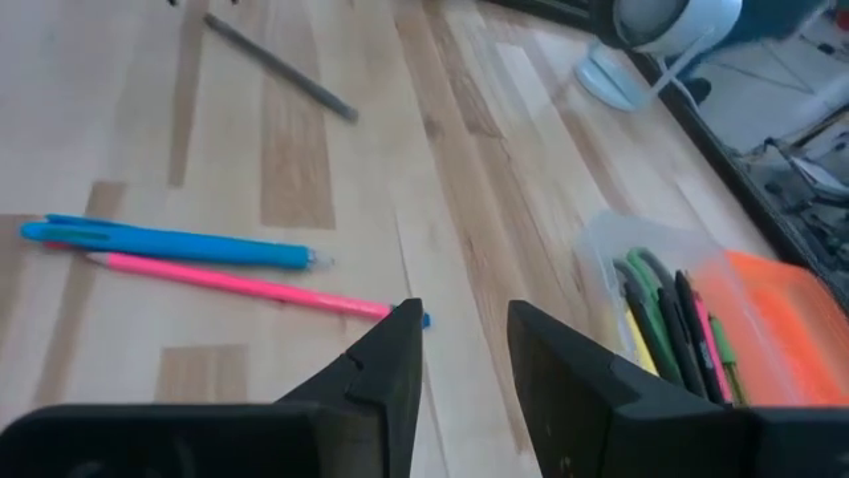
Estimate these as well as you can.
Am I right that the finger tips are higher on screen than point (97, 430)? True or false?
true
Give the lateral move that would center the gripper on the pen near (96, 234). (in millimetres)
173 to the left
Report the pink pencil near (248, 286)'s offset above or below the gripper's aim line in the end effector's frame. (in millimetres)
47 down
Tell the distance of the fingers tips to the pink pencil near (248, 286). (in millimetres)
160
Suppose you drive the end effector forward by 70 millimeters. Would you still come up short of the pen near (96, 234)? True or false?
true
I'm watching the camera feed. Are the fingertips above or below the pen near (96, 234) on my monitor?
below
